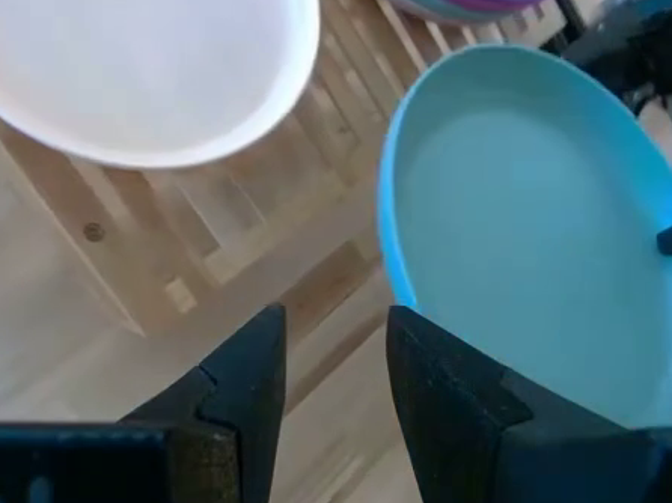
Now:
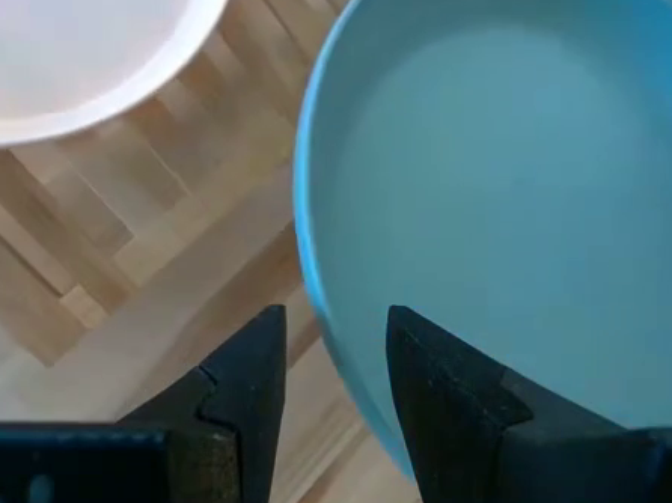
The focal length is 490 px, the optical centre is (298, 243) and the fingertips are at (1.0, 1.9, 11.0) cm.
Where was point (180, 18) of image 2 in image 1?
[271, 90]
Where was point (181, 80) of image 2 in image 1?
[267, 139]
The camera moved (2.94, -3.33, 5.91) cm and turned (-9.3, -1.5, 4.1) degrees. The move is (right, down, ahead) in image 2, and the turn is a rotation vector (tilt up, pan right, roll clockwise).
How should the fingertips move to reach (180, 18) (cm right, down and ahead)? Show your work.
Match in image 1: (271, 90)
Lens distortion: small
With the camera's turn undone = (271, 90) rotated by (9.3, 1.5, -4.1) degrees = (268, 0)
Parallax in x = 268 - 180 = 88 px
Pixels from centre = 268 - 298 = -30 px
Depth = (focal length · move right - pixels from centre · move ahead) / parallax = (490 · 2.94 - (-30) · 5.91) / 88 = (1440.6 - (-177.3)) / 88 = 1617.9 / 88 = 18.4 cm
Right of the camera = (x - centre x) · depth / focal length = (180 - 298) · 18.4 / 490 = -4.4 cm
Down from the camera = (y - centre y) · depth / focal length = (18 - 243) · 18.4 / 490 = -8.4 cm
From the fingertips = (right, down, depth) - fingertips = (-4.4, -8.4, 18.4) - (1.0, 1.9, 11.0) = (-5.4, -10.3, 7.4) cm
If I closed now, would that point be between the fingertips? no
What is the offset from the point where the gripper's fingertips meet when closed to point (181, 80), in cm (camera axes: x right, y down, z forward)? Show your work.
Match in image 1: (267, 139)
Lens distortion: small
With the camera's turn undone = (267, 139) rotated by (9.3, 1.5, -4.1) degrees = (268, 55)
Parallax in x = 268 - 181 = 87 px
Pixels from centre = 268 - 298 = -30 px
Depth = (focal length · move right - pixels from centre · move ahead) / parallax = (490 · 2.94 - (-30) · 5.91) / 87 = (1440.6 - (-177.3)) / 87 = 1617.9 / 87 = 18.6 cm
Right of the camera = (x - centre x) · depth / focal length = (181 - 298) · 18.6 / 490 = -4.4 cm
Down from the camera = (y - centre y) · depth / focal length = (80 - 243) · 18.6 / 490 = -6.2 cm
From the fingertips = (right, down, depth) - fingertips = (-4.4, -6.2, 18.6) - (1.0, 1.9, 11.0) = (-5.4, -8.1, 7.6) cm
If I closed now, would that point be between the fingertips? no
